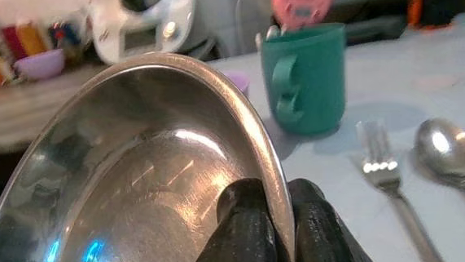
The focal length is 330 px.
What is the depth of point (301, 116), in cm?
30.5
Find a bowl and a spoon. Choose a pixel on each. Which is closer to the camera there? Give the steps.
Bowl: at (46, 64), depth ≈ 93.6 cm
Spoon: at (450, 155), depth ≈ 23.9 cm
Depths: 23.9 < 93.6
Closer to the camera: spoon
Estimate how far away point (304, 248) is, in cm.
6.5
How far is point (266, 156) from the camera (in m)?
0.079
